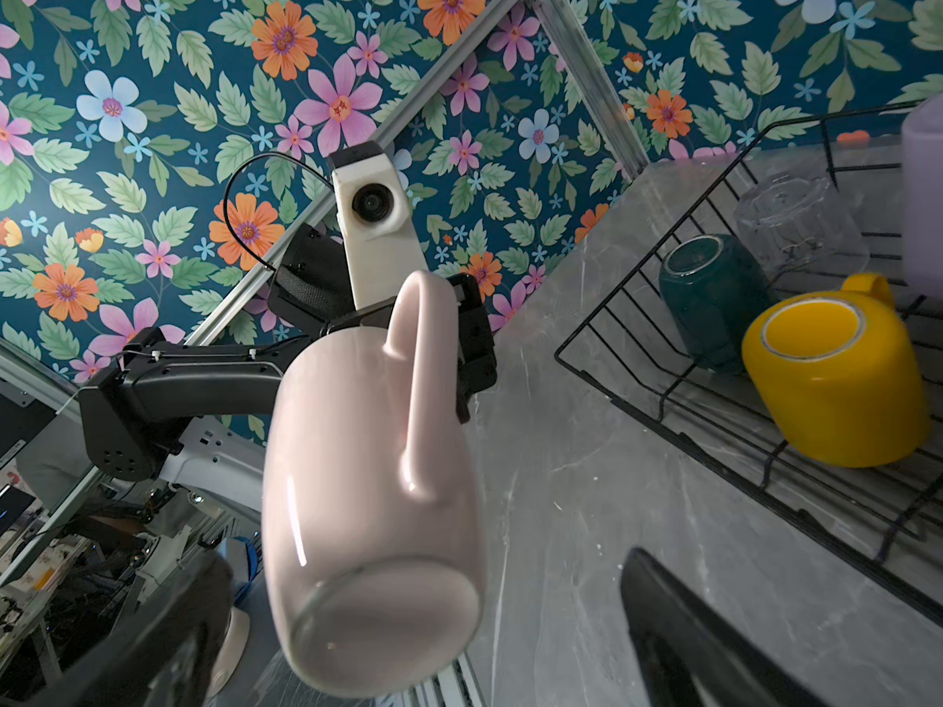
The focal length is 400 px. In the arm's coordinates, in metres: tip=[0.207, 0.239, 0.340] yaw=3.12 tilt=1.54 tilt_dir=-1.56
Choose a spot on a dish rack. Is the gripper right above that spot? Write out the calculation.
Dish rack: pixel (688, 406)
Spot straight below the gripper: below the image
Offset right in the image: about 0.110 m
Offset up in the image: about 0.282 m
Image right, in the arm's axes = (cos(yaw), sin(yaw)) = (cos(3.12), sin(3.12)) = (-1.000, 0.022)
Image up, in the arm's axes = (-sin(yaw), cos(yaw)) = (-0.022, -1.000)
Move = offset right * image right + offset up * image up = 0.110 * (-1.000, 0.022) + 0.282 * (-0.022, -1.000) = (-0.116, -0.280) m
New position = tip + move = (0.207, 0.239) + (-0.116, -0.280) = (0.091, -0.041) m
Length of the move = sqrt((-0.116)^2 + (-0.280)^2) = 0.303 m
Lined up (within 0.02 m)? 0.303 >= 0.02, so no
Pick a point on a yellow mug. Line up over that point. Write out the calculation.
Yellow mug: pixel (826, 347)
Spot straight below the gripper: below the image
Offset right in the image: about 0.175 m
Offset up in the image: about 0.161 m
Image right, in the arm's axes = (cos(yaw), sin(yaw)) = (cos(3.12), sin(3.12)) = (-1.000, 0.022)
Image up, in the arm's axes = (-sin(yaw), cos(yaw)) = (-0.022, -1.000)
Move = offset right * image right + offset up * image up = 0.175 * (-1.000, 0.022) + 0.161 * (-0.022, -1.000) = (-0.179, -0.157) m
New position = tip + move = (0.207, 0.239) + (-0.179, -0.157) = (0.028, 0.082) m
Length of the move = sqrt((-0.179)^2 + (-0.157)^2) = 0.238 m
Lined up already (within 0.02 m)? 0.238 >= 0.02, so no
